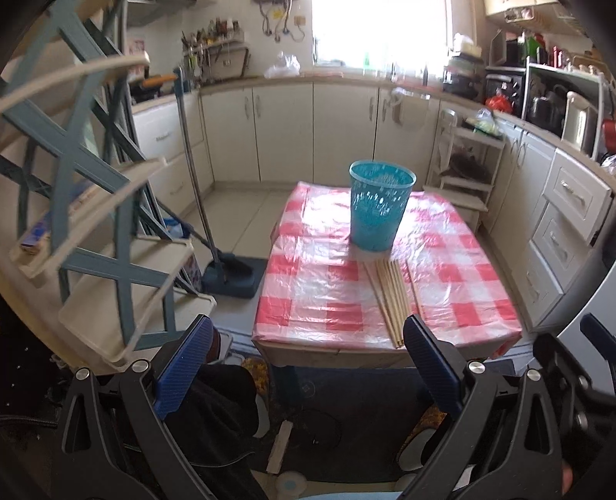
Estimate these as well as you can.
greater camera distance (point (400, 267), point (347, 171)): Point (347, 171).
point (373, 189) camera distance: 39.6 cm.
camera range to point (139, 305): 27.5 cm.
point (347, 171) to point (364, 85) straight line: 56.9 cm.
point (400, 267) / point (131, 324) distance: 47.6 cm.
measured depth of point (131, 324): 24.0 cm.
